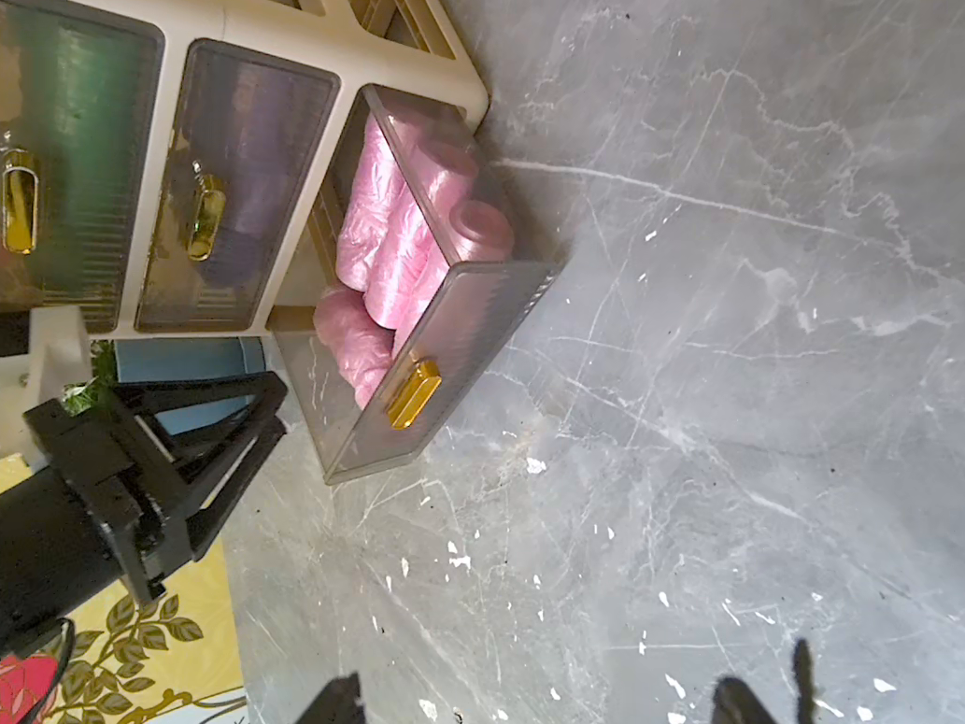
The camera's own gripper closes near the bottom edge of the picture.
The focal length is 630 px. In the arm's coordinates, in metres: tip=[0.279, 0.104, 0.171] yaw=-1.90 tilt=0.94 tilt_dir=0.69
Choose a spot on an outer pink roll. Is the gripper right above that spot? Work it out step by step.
Outer pink roll: pixel (361, 344)
Going straight down, the gripper lands at: (917, 516)
Error right in the image ≈ -0.267 m
Error up in the image ≈ 0.048 m
Image right, in the arm's axes = (cos(yaw), sin(yaw)) = (cos(-1.90), sin(-1.90)) = (-0.323, -0.946)
Image up, in the arm's axes = (-sin(yaw), cos(yaw)) = (0.946, -0.323)
Move = error right × image right + error up × image up = -0.267 × (-0.323, -0.946) + 0.048 × (0.946, -0.323) = (0.132, 0.237) m
Target = tip + move = (0.279, 0.104) + (0.132, 0.237) = (0.411, 0.341) m
Distance to move = √(0.132² + 0.237²) = 0.271 m
Lined up (within 0.02 m)? 0.271 ≥ 0.02, so no
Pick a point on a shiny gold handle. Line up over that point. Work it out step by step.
Shiny gold handle: pixel (423, 383)
Going straight down, the gripper lands at: (917, 516)
Error right in the image ≈ -0.206 m
Error up in the image ≈ 0.031 m
Image right, in the arm's axes = (cos(yaw), sin(yaw)) = (cos(-1.90), sin(-1.90)) = (-0.323, -0.946)
Image up, in the arm's axes = (-sin(yaw), cos(yaw)) = (0.946, -0.323)
Move = error right × image right + error up × image up = -0.206 × (-0.323, -0.946) + 0.031 × (0.946, -0.323) = (0.096, 0.185) m
Target = tip + move = (0.279, 0.104) + (0.096, 0.185) = (0.375, 0.289) m
Distance to move = √(0.096² + 0.185²) = 0.208 m
Lined up before moving (within 0.02 m)? 0.208 ≥ 0.02, so no
